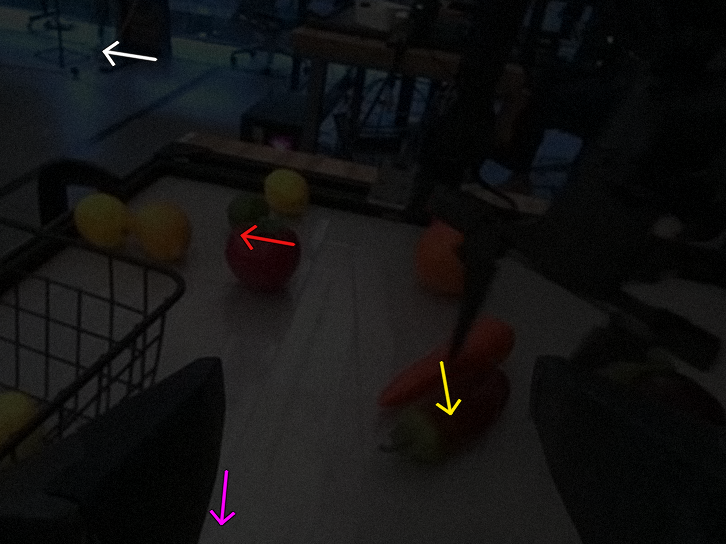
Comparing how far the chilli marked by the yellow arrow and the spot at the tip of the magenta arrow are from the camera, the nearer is the spot at the tip of the magenta arrow.
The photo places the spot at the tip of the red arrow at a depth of 21.4 inches.
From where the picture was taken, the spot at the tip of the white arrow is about 155.5 inches away.
